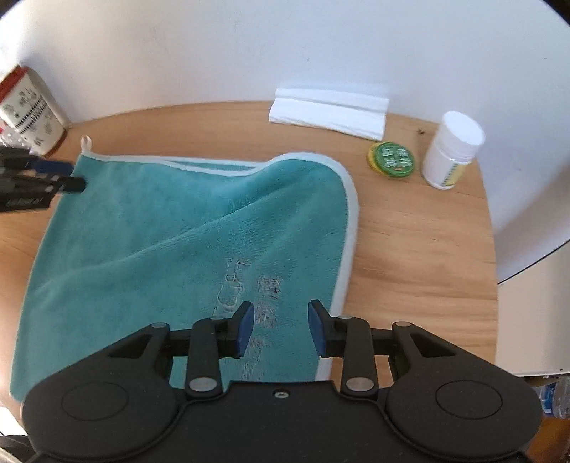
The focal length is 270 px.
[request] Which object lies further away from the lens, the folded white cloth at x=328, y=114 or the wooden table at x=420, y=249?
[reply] The folded white cloth.
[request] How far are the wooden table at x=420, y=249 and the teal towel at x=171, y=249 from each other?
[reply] 20.2 cm.
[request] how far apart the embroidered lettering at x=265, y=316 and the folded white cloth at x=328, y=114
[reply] 20.4 cm.
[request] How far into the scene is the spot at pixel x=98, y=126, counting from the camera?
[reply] 29.9 cm.
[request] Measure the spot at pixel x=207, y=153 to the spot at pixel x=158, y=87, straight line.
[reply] 13.6 cm.
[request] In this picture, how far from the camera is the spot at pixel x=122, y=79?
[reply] 24.5 cm.
